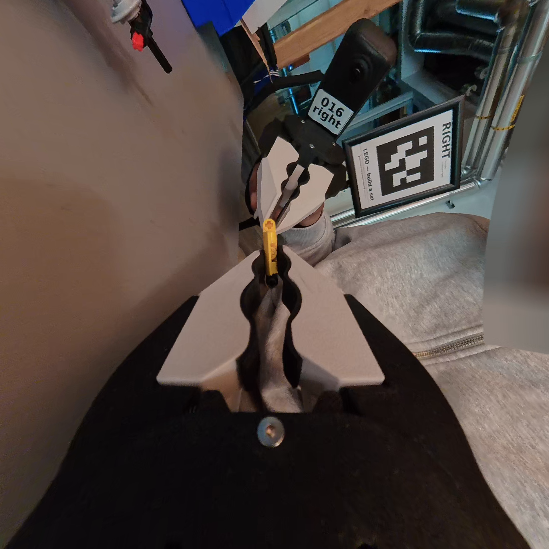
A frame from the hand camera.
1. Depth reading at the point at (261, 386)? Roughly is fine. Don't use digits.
Twenty-one centimetres.
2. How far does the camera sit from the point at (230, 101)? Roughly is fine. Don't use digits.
Thirty-nine centimetres.
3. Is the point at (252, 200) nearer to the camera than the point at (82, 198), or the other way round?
The point at (82, 198).
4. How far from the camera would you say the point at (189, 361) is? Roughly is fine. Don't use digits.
Seven centimetres.
